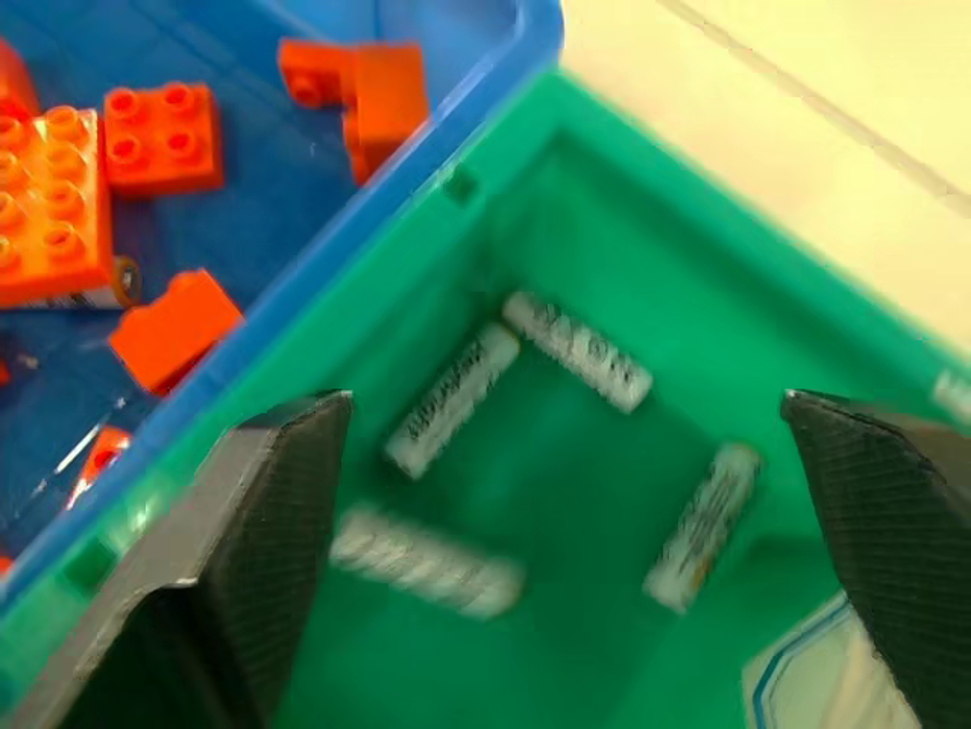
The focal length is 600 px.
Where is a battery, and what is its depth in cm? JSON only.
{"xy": [568, 340], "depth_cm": 18.1}
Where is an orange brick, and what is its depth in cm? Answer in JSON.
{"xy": [163, 135], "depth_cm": 18.4}
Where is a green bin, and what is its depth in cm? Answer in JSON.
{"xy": [562, 205], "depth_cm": 14.0}
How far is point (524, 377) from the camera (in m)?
0.185
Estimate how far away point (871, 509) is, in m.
0.075
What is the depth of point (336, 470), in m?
0.091
